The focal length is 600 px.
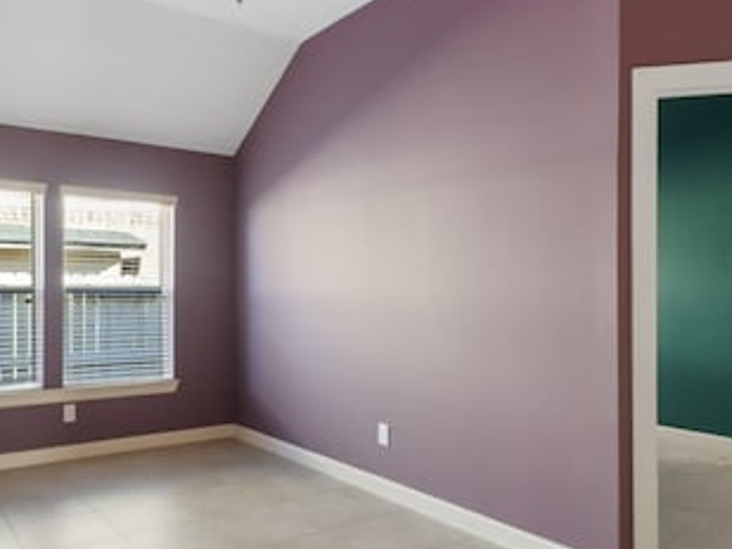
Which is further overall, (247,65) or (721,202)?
(721,202)

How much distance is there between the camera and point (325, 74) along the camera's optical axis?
4.21 meters

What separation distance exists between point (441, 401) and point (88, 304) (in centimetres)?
274

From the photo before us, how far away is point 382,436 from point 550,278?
4.81 ft

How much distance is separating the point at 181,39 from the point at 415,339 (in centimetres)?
251

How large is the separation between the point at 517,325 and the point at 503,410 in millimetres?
435

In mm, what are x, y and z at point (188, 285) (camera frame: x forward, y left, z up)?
(4861, 1527, -91)

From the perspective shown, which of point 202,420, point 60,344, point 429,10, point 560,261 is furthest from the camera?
point 202,420

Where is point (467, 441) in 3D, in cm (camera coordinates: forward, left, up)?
(333, -49, -88)

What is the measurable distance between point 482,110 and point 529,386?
1.41 meters

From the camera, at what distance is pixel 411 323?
3.65 metres

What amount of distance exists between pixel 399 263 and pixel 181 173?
220 cm

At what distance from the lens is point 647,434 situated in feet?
9.04

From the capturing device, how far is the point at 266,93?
4.69 meters

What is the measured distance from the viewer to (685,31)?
2799mm

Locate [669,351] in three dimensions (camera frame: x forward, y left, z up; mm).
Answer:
(5728, -2459, -659)

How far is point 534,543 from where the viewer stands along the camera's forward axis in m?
3.04

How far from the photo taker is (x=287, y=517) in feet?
11.0

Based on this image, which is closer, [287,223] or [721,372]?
[287,223]

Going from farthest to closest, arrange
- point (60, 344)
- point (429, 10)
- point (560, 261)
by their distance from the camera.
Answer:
point (60, 344) > point (429, 10) > point (560, 261)

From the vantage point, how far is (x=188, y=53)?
403 cm

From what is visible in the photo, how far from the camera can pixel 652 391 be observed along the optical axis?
275 cm
